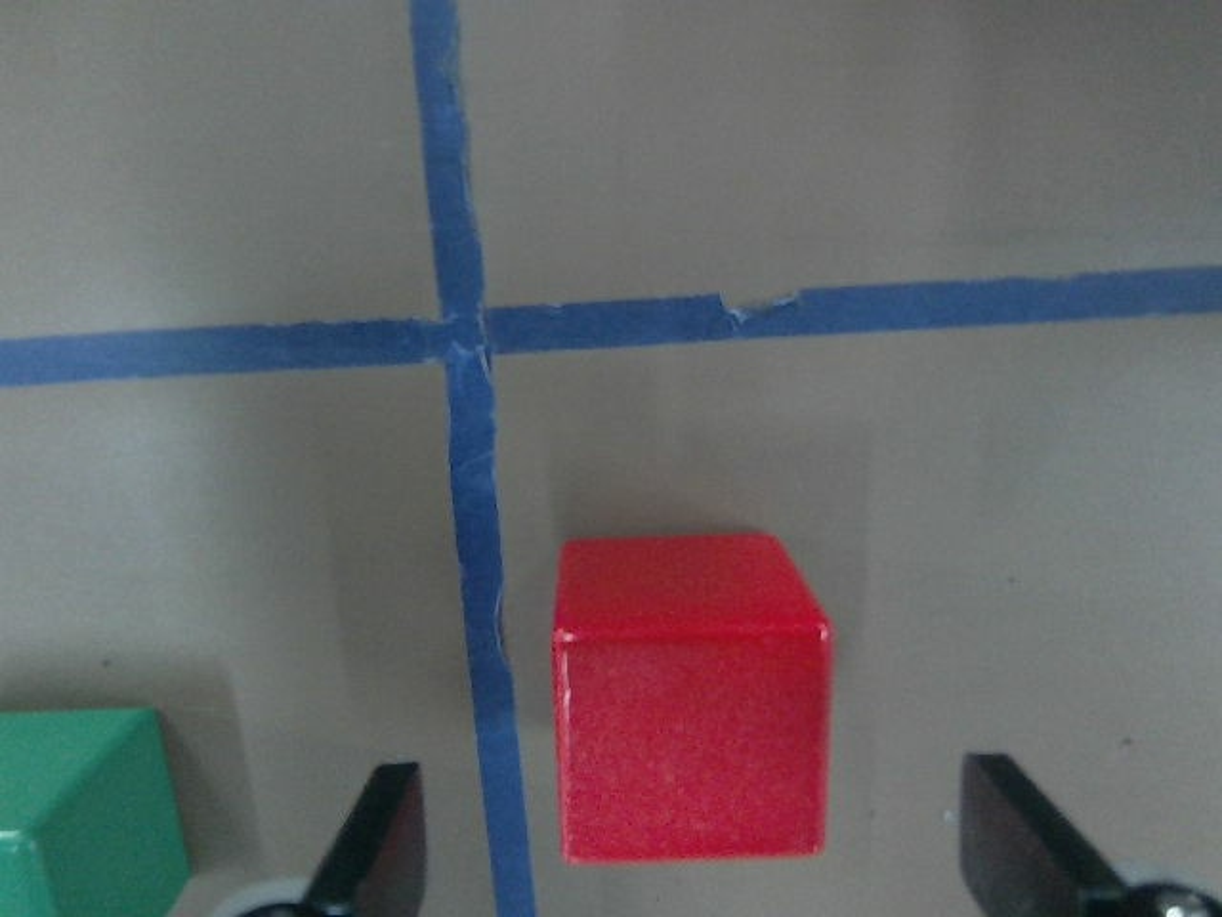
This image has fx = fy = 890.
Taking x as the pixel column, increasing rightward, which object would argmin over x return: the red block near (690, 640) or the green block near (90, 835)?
the green block
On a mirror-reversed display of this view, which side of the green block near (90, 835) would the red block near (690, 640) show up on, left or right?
left
